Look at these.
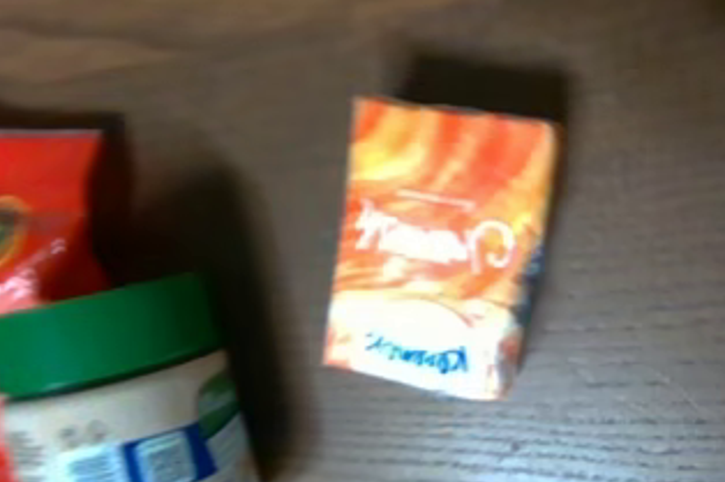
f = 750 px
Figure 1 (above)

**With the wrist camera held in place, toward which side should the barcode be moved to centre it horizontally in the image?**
right

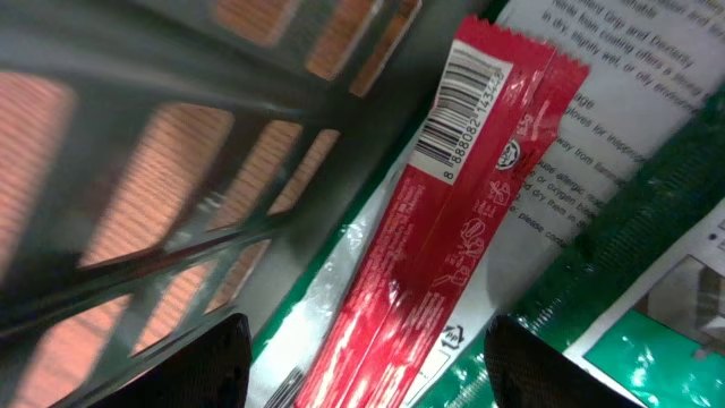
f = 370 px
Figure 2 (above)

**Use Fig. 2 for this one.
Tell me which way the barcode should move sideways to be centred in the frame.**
left

